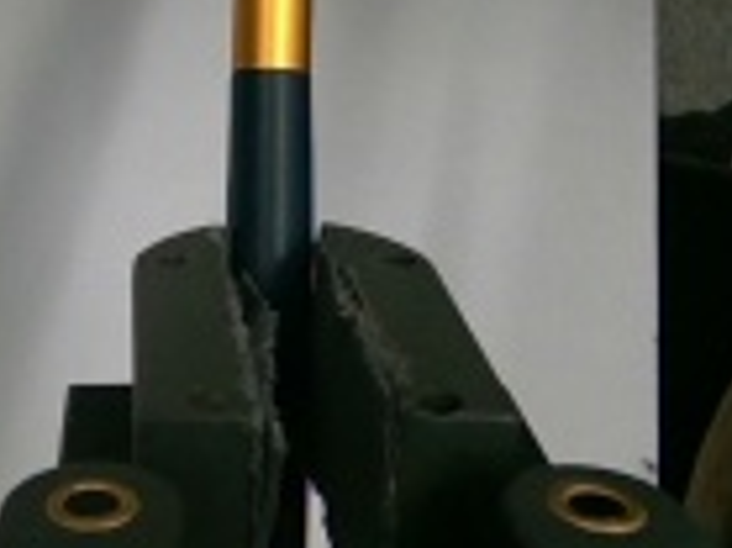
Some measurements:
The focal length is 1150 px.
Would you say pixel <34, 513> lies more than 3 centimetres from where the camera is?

Yes.

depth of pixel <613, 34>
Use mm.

About 259 millimetres.

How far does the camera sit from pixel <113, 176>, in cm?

About 21.1 centimetres.

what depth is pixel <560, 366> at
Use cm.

About 21.7 centimetres.

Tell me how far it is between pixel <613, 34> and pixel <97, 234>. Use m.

About 0.123 metres.

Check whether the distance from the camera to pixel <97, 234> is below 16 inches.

Yes.

